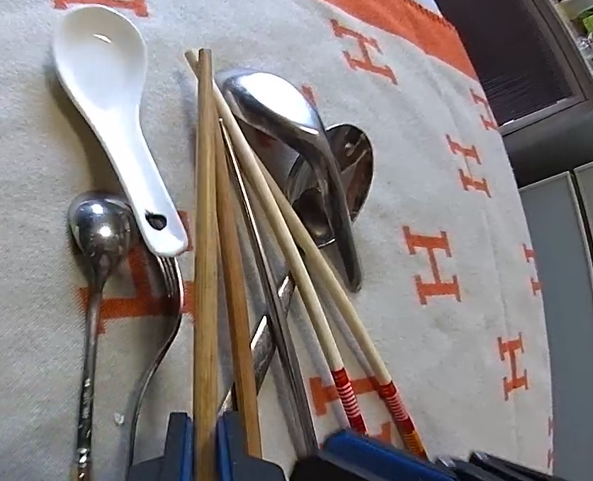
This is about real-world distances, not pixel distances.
* **spatial distance point [25, 295] to point [370, 418]:** 16 centimeters
* **Euclidean distance point [172, 125] to point [282, 271]:** 8 centimeters
* **point [370, 418] depth (from camera):** 19 centimeters
* **front-most of point [298, 361], point [25, 295]:** point [25, 295]
